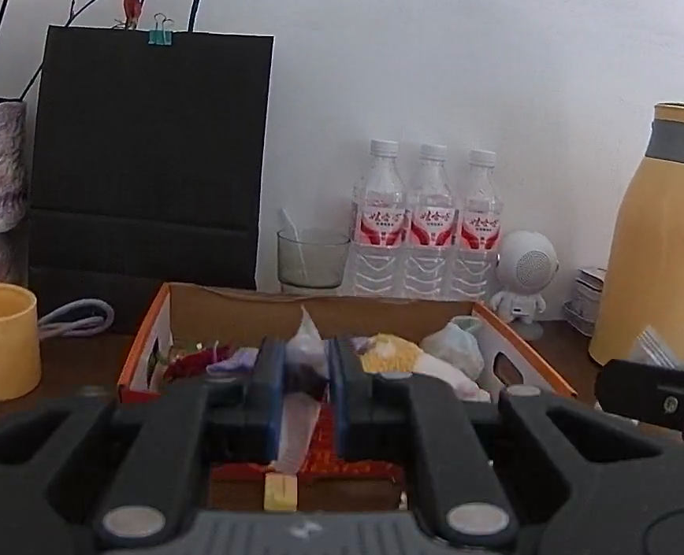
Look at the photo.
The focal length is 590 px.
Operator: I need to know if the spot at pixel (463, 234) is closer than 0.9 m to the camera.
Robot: yes
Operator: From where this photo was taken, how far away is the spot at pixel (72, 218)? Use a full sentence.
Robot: From the viewpoint of this photo, the spot at pixel (72, 218) is 0.581 m away.
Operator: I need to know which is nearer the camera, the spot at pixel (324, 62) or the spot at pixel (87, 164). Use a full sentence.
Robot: Comparing how far the spot at pixel (324, 62) and the spot at pixel (87, 164) are from the camera, the nearer is the spot at pixel (87, 164).
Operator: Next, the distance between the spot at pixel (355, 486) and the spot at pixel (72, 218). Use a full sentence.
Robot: distance from the spot at pixel (355, 486) to the spot at pixel (72, 218) is roughly 0.403 m
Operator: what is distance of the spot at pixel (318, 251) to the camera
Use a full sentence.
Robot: The range from the camera to the spot at pixel (318, 251) is 0.670 m.
